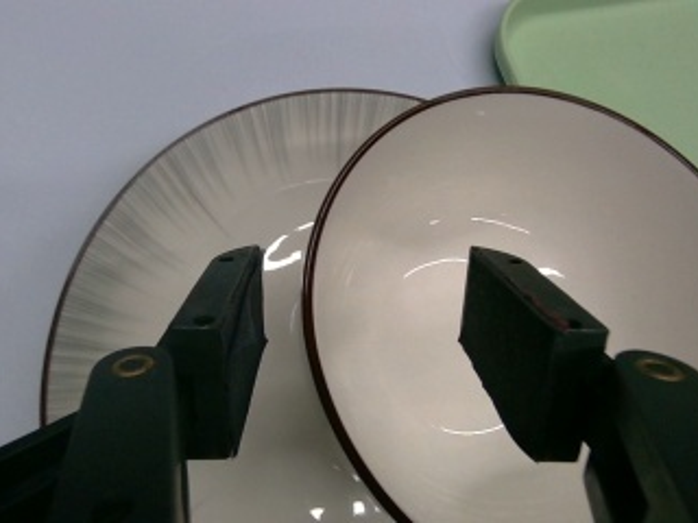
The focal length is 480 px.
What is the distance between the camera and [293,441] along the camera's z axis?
0.495ft

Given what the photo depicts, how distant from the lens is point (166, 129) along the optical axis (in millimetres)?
175

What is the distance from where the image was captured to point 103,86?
0.174 meters

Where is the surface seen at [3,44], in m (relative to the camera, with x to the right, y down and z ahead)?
(-0.131, -0.083, 0.171)

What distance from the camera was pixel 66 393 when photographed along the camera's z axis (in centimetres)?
12.4

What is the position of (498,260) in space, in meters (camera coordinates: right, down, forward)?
(0.029, 0.000, 0.095)

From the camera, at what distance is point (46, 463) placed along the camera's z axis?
2.46 inches

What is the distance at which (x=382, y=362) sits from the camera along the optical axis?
0.159m

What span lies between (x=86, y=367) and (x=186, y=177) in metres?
0.065

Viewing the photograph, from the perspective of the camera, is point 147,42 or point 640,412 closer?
point 640,412

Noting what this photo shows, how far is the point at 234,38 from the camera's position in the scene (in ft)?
0.628

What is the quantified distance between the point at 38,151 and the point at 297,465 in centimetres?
14.2

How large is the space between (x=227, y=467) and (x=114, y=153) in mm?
117

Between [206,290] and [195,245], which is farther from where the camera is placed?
[195,245]

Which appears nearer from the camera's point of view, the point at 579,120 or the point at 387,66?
the point at 579,120

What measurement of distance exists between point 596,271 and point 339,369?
8.8 cm

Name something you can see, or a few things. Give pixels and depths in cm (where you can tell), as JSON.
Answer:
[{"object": "plate", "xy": [171, 219], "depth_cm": 15.2}, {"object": "bowl", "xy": [552, 273]}]

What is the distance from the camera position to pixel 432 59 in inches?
8.24
